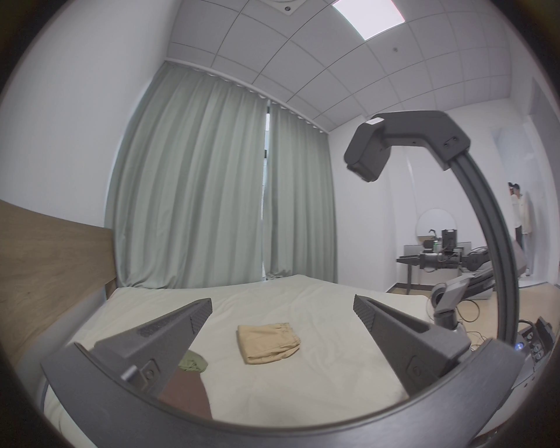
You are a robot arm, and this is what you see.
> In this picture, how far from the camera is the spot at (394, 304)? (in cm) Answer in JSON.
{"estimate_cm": 79.9}
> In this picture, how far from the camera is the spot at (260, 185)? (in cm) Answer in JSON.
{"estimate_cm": 170.8}
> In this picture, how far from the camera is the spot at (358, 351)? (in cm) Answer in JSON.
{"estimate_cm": 44.1}
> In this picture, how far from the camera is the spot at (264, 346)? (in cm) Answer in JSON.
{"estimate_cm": 47.1}
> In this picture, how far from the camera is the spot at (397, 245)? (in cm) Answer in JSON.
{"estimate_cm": 216.6}
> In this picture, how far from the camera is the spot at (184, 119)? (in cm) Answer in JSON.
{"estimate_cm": 120.3}
